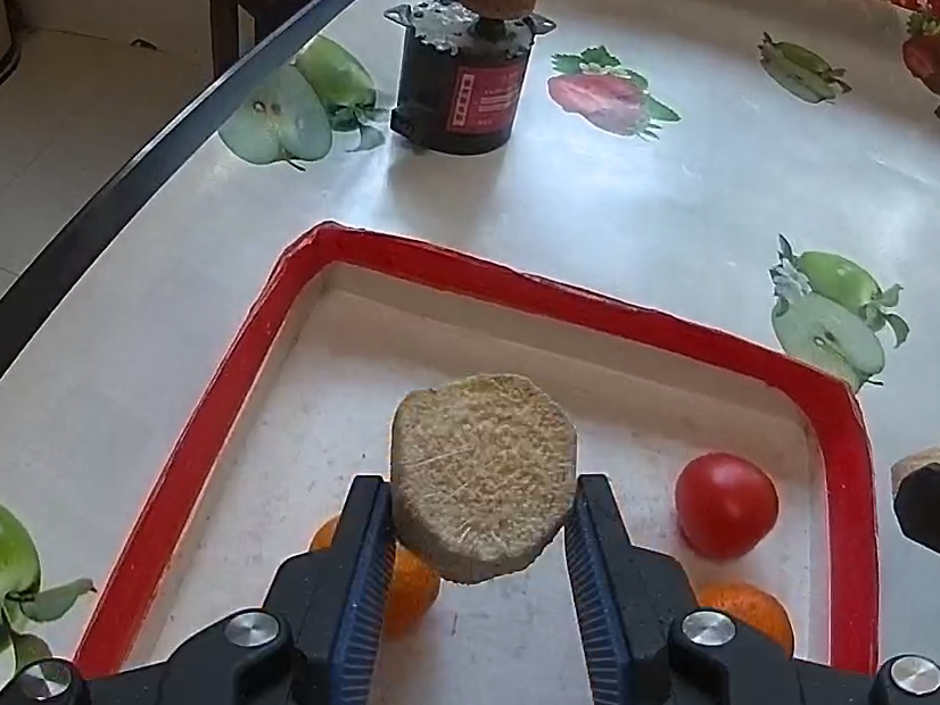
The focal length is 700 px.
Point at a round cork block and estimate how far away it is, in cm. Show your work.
Position in the image: (484, 449)
Opposite edges: (390, 478), (575, 478)
Apparent size = 575 - 390 = 185 px
Physical size: about 3.0 cm
Distance from the camera = focal length * physical size / apparent size = 700 * 3.0 / 185 = 11.4 cm
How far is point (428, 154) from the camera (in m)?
0.320
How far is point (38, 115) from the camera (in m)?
1.429
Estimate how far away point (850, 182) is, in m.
0.374
